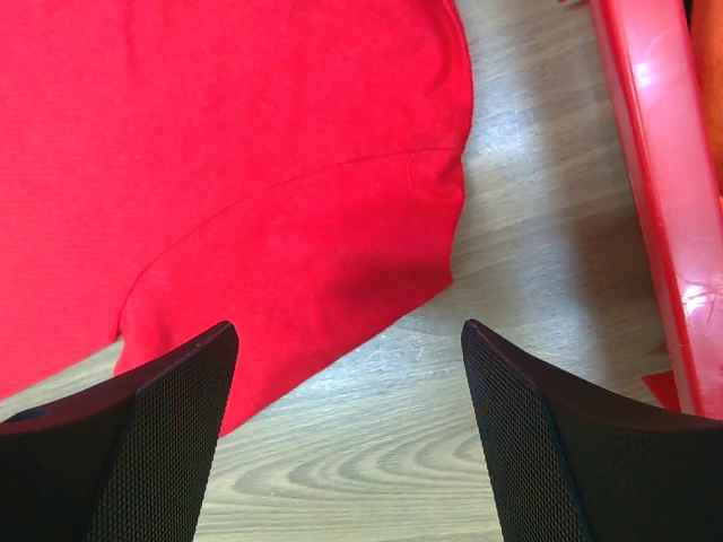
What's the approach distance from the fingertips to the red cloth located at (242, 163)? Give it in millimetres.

The red cloth located at (242, 163) is 88 mm ahead.

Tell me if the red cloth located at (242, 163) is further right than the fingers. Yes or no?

No

